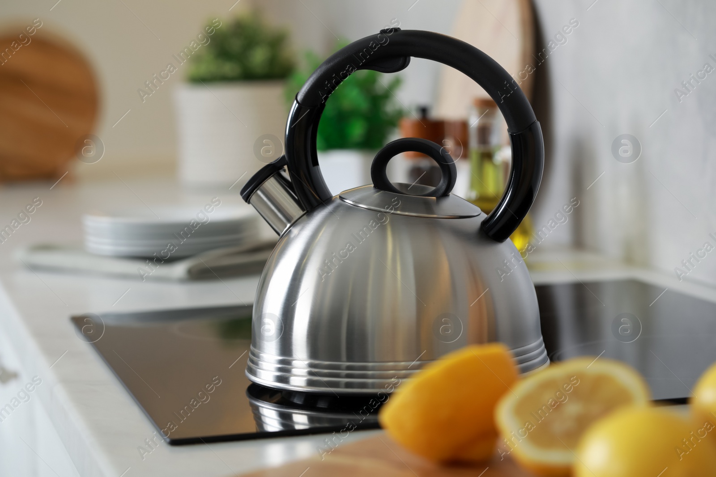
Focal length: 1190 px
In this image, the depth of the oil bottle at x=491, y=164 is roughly 115.9 centimetres.
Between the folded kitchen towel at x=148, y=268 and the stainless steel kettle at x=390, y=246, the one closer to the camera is the stainless steel kettle.
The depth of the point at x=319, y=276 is 72.3 centimetres.
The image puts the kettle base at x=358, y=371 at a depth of 70.5 centimetres.
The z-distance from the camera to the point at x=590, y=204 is 118.6 centimetres.
